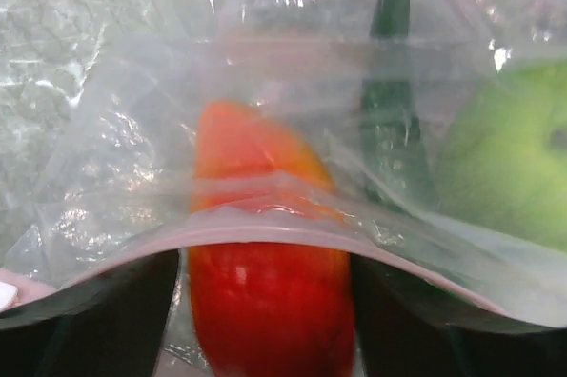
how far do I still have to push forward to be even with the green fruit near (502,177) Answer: 3.0 cm
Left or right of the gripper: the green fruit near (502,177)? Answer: right
